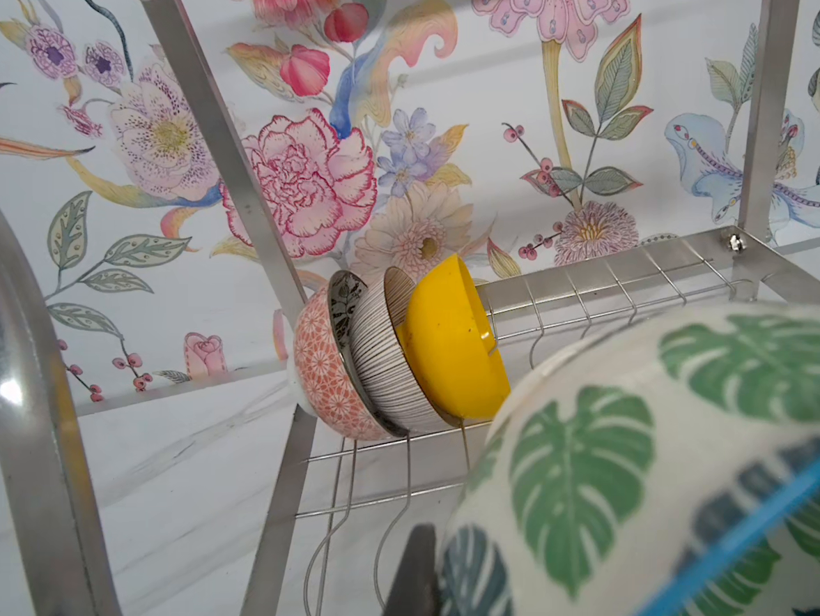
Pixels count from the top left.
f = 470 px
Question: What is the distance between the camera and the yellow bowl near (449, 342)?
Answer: roughly 276 mm

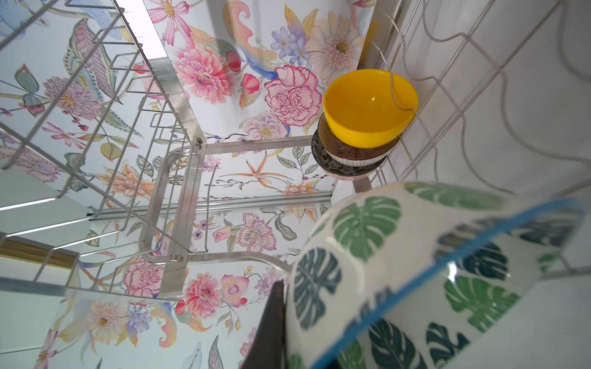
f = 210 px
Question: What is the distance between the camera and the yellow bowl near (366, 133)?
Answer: roughly 234 mm

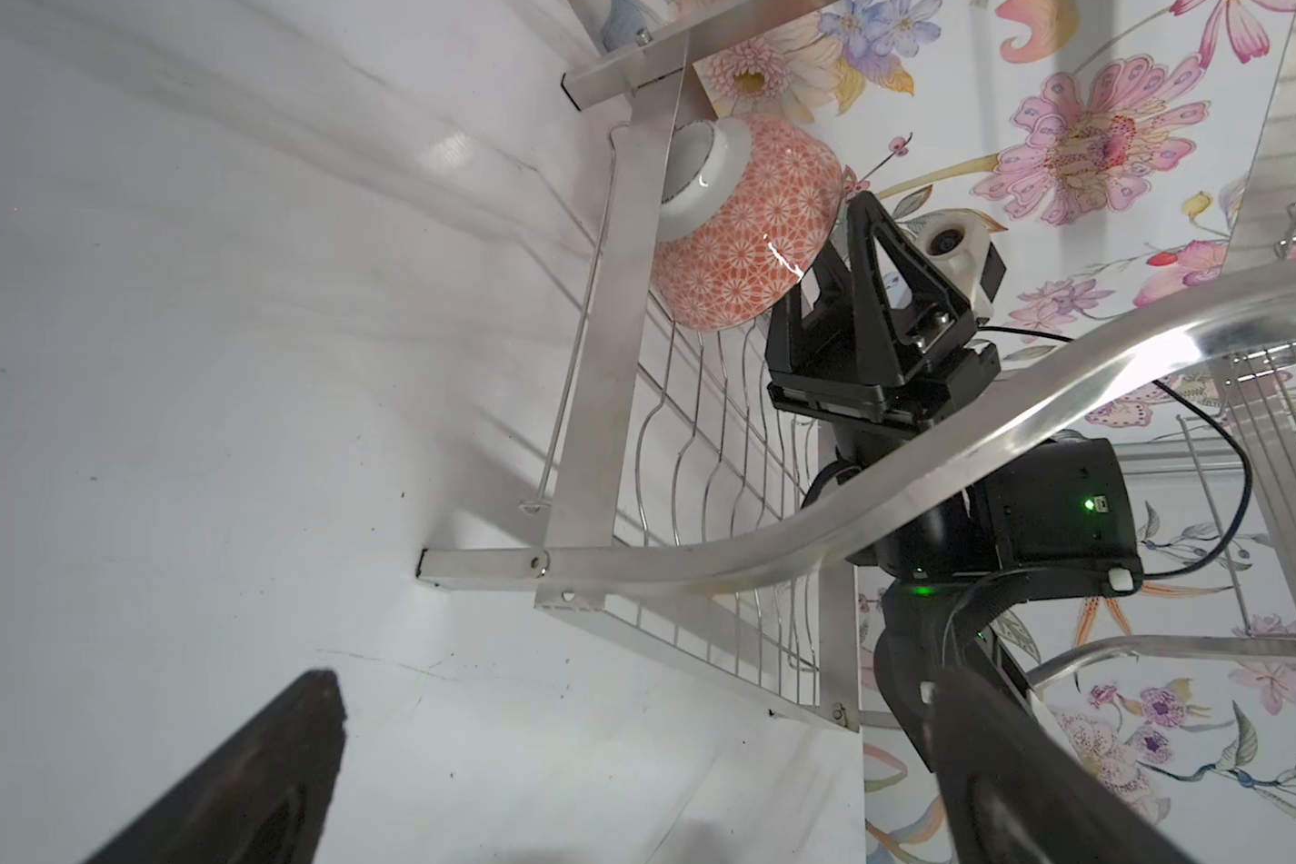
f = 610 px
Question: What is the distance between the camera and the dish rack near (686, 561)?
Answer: roughly 173 mm

